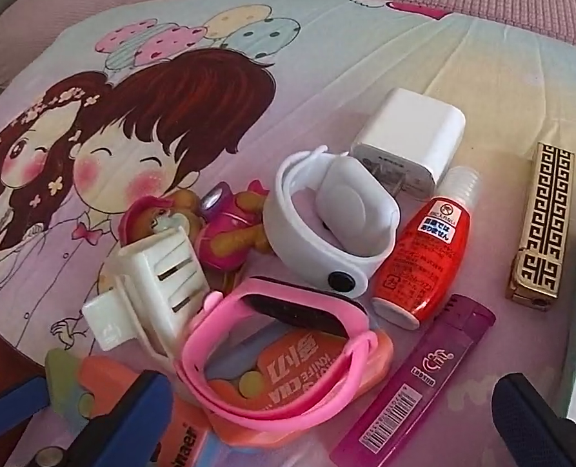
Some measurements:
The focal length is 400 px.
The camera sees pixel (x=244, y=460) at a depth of 0.133 m.
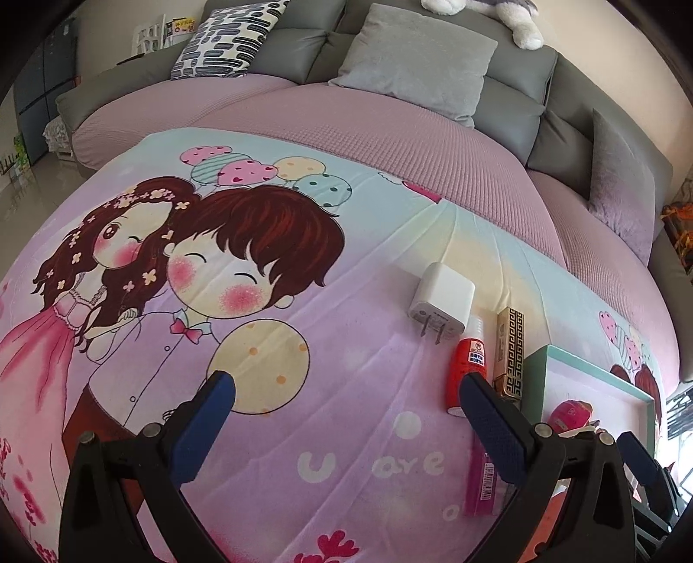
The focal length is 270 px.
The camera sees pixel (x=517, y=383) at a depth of 0.160 m.
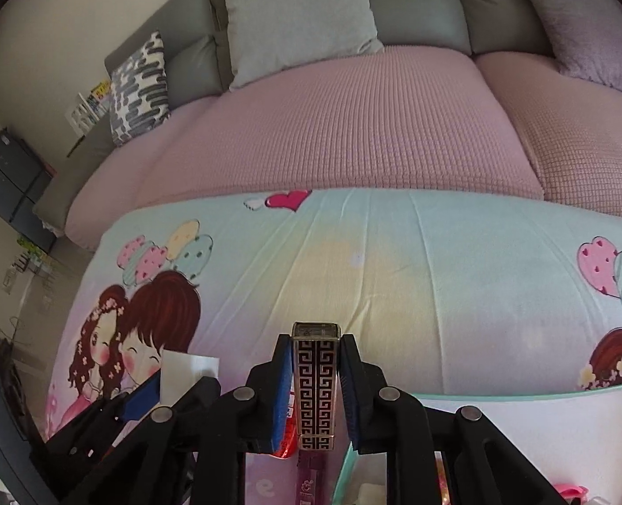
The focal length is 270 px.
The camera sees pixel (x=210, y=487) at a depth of 0.040 m.
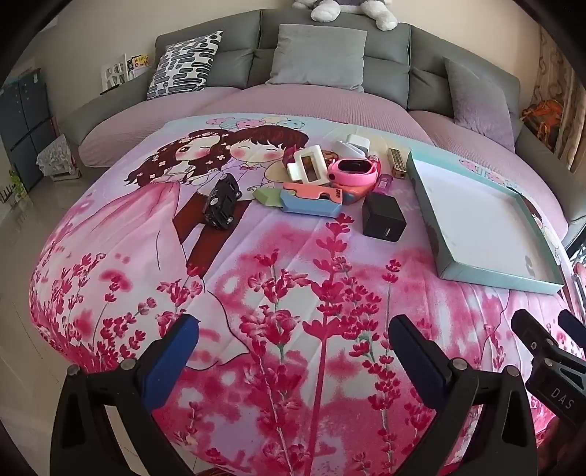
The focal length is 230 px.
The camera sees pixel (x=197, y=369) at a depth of 0.139 m.
